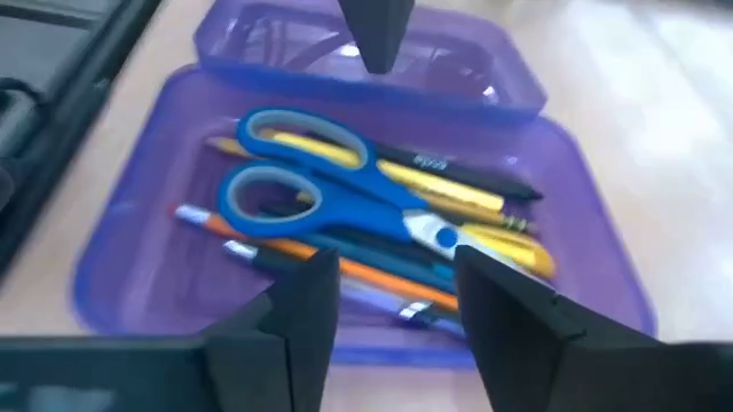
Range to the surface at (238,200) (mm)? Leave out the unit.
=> 172
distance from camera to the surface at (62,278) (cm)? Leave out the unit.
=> 15.5
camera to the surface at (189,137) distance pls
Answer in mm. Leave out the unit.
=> 209
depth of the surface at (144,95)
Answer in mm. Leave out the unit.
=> 221
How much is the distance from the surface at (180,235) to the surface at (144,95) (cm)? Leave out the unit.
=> 10.3
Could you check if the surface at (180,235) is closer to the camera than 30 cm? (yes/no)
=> yes
